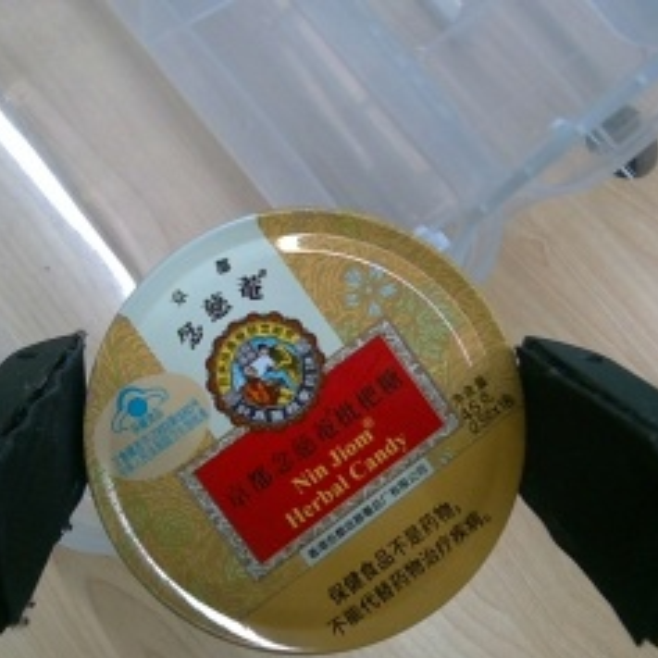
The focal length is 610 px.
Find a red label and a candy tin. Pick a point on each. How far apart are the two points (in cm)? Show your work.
Red label: at (290, 473), depth ≈ 8.5 cm
Candy tin: at (306, 423), depth ≈ 8.5 cm
Offset across the image ≈ 0.7 cm
Depth offset = 8.5 − 8.5 = 0.0 cm
Distance = √(offset across the image² + depth offset²) = √(0.7² + 0.0²) = 0.7 cm
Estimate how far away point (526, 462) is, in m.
0.090
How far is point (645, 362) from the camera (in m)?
0.325
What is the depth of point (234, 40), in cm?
32.8
